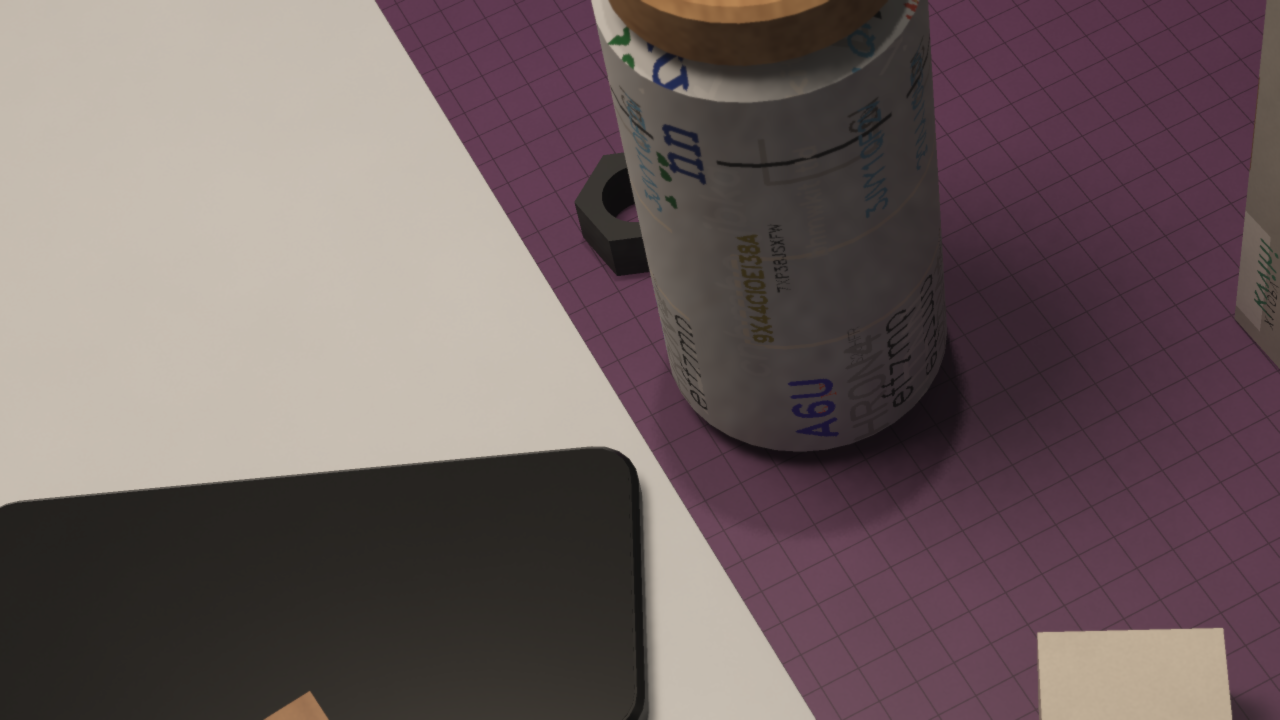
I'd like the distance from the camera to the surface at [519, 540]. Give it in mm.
Roughly 533 millimeters.
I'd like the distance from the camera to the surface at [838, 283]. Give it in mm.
Roughly 491 millimeters.
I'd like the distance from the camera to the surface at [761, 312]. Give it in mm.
Roughly 497 millimeters.
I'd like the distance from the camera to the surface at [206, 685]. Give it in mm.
Roughly 522 millimeters.
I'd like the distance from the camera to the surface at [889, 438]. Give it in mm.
Roughly 544 millimeters.
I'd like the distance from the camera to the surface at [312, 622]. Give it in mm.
Roughly 528 millimeters.
